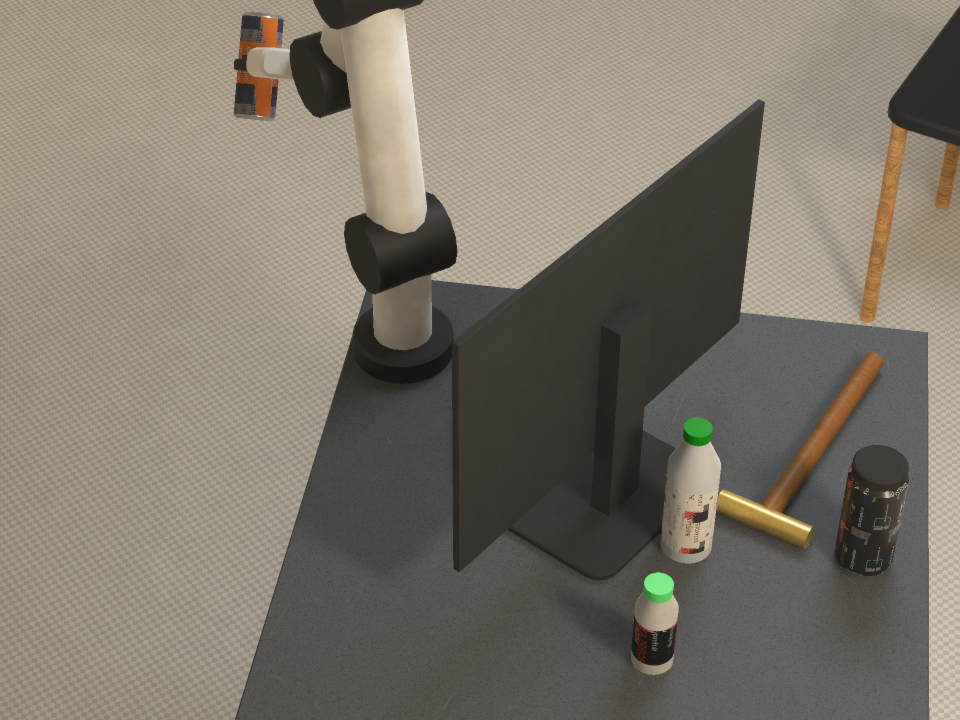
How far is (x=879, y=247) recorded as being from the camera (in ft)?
11.861

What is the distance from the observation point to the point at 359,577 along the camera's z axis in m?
2.265

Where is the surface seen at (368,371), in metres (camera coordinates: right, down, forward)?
(-0.134, 0.014, 2.496)

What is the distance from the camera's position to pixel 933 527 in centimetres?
336.2

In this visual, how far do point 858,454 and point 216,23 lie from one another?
2574mm

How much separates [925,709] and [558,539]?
434mm

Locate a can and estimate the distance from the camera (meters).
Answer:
(249,86), 2.631 meters

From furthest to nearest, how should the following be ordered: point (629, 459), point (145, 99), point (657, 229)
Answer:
1. point (145, 99)
2. point (629, 459)
3. point (657, 229)

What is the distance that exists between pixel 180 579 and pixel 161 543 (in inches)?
3.38

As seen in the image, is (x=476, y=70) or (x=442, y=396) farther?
(x=476, y=70)

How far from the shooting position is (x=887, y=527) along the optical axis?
7.259 feet

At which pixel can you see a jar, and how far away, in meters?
[872,510], 2.193 meters

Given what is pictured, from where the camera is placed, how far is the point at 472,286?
8.621 ft

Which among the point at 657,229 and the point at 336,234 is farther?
the point at 336,234

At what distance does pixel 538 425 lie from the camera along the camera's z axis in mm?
2141

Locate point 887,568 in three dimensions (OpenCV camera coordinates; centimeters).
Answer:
(44.4, 22.7, 226.7)

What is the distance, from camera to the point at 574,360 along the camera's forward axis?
7.022 ft

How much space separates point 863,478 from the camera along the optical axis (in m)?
2.176

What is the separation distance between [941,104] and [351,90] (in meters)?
1.465
